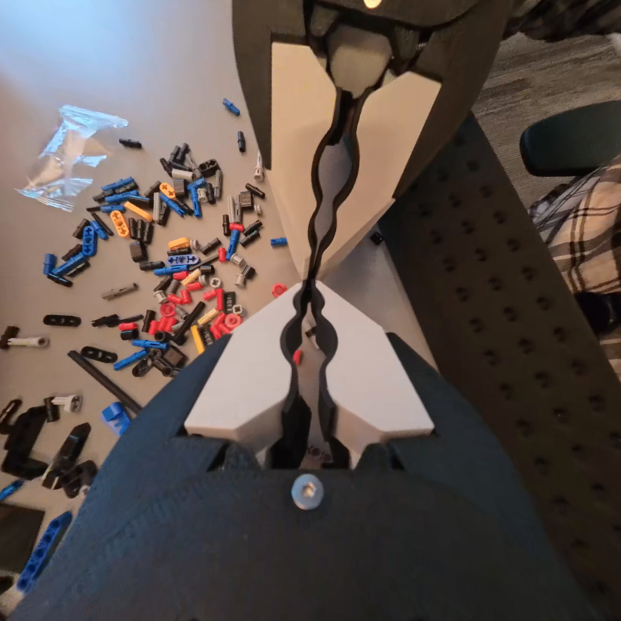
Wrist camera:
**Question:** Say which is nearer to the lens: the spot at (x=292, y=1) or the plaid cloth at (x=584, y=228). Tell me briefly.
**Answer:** The spot at (x=292, y=1) is nearer the lens.

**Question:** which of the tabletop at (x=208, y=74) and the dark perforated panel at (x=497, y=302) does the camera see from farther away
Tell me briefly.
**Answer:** The tabletop is farther.

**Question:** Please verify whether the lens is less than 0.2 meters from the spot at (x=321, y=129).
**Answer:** yes

